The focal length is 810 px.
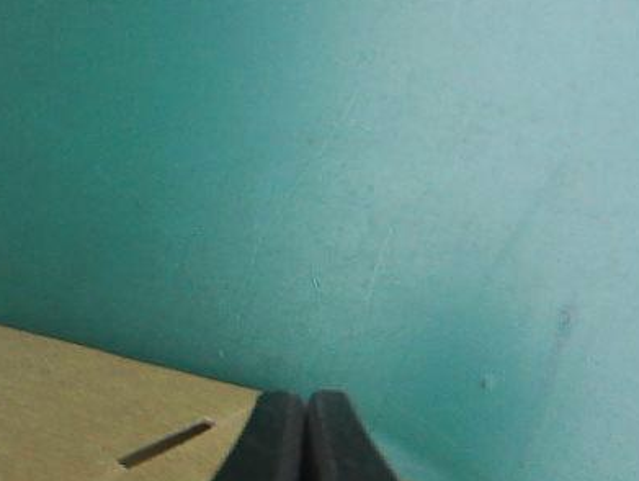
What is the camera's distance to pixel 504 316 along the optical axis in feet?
1.008

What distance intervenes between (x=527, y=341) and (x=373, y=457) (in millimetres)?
218

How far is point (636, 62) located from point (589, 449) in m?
0.143

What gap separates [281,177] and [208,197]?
0.031 meters

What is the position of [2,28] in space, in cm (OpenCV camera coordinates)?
(-13.6, -9.1, 34.4)

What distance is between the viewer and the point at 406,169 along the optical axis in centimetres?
31.8

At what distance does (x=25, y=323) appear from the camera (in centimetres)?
33.3

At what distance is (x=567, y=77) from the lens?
1.016 feet

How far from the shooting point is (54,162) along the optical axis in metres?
0.336

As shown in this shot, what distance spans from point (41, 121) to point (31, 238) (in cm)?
4.9

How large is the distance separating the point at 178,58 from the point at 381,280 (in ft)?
0.407

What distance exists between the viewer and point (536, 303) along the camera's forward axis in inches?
12.02

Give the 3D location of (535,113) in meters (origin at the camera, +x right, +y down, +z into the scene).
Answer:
(0.082, -0.048, 0.311)

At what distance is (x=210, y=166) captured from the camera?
328 mm

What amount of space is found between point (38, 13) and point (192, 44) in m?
0.070

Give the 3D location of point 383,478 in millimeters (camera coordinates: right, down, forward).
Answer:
(7, 27, 93)

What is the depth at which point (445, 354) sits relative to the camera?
31.0 cm

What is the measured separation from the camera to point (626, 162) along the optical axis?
304 millimetres
